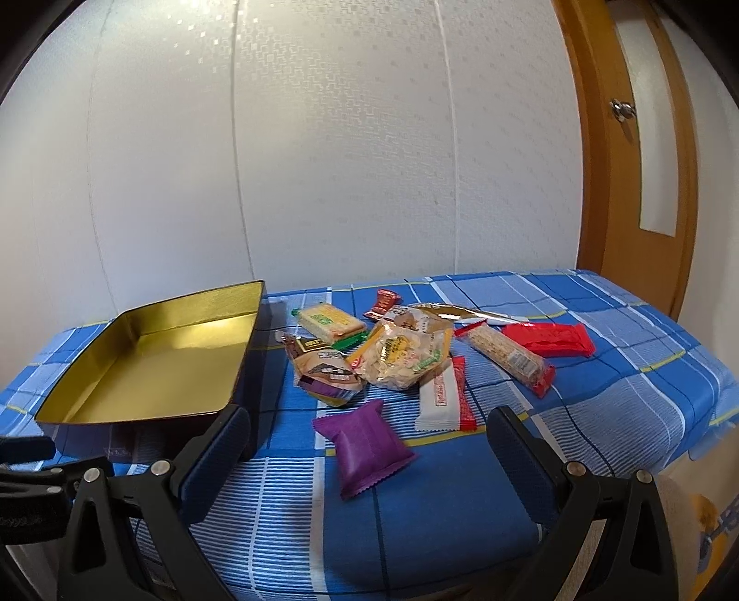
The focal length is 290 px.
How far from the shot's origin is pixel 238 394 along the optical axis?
18.3cm

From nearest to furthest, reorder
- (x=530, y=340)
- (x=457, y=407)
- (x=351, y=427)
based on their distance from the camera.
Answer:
(x=351, y=427) → (x=457, y=407) → (x=530, y=340)

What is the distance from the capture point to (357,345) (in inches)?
12.77

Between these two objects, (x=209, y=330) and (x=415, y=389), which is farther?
(x=209, y=330)

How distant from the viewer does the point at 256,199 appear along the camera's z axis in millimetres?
445

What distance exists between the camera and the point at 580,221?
0.53 m

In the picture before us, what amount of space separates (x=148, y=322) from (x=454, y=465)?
48.4 cm

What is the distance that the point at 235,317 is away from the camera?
0.41 meters

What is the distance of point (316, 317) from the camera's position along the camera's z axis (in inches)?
13.55

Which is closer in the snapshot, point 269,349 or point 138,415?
point 138,415

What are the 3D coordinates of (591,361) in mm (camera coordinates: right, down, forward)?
(252, 45, 245)

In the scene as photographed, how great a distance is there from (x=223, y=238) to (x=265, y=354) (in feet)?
0.96

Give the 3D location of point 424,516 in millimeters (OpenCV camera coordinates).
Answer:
(35, 119, 141)

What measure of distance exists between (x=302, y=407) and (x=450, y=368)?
0.13 metres

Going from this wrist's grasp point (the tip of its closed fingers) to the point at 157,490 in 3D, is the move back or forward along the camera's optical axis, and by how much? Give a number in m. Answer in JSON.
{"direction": "back", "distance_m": 0.081}

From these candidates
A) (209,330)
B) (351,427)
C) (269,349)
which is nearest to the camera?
(351,427)

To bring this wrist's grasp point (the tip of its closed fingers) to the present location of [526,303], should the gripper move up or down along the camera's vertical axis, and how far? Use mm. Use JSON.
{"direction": "up", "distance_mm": 64}

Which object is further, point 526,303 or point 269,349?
point 526,303

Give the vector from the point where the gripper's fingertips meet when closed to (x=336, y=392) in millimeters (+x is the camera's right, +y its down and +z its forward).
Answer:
(-26, 18, 87)

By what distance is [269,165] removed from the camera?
420 millimetres

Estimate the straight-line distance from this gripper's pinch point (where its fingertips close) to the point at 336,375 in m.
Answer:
0.10

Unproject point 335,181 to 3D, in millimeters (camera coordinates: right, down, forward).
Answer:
(-58, -245, 450)

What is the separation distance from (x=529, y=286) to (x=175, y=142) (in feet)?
2.31

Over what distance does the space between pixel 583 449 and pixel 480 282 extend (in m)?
0.35

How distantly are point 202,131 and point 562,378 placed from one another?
0.66 metres

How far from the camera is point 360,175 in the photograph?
0.45 meters

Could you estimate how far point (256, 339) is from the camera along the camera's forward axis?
265 mm
